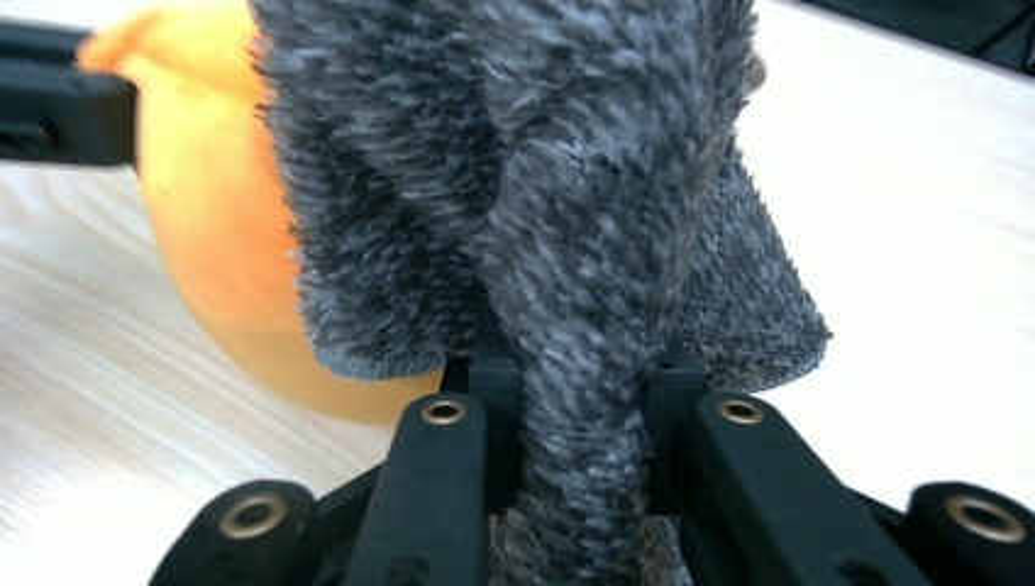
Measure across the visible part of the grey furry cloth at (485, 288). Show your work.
True span ≈ 9.2 cm
Edge pixels: (307, 322), (775, 234)
Span in pixels = √((775 − 307)² + (322 − 234)²) = 476 px
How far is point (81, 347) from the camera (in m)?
0.219
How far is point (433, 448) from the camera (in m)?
0.065
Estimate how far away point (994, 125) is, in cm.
30.1
